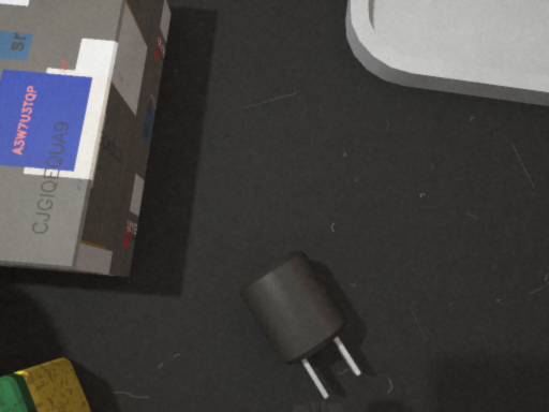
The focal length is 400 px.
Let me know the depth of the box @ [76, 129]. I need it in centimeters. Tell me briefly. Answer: About 11.5 cm from the camera.
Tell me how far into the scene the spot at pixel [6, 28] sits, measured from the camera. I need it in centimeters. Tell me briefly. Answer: About 12.1 cm.
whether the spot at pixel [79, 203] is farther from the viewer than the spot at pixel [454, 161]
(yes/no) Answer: no
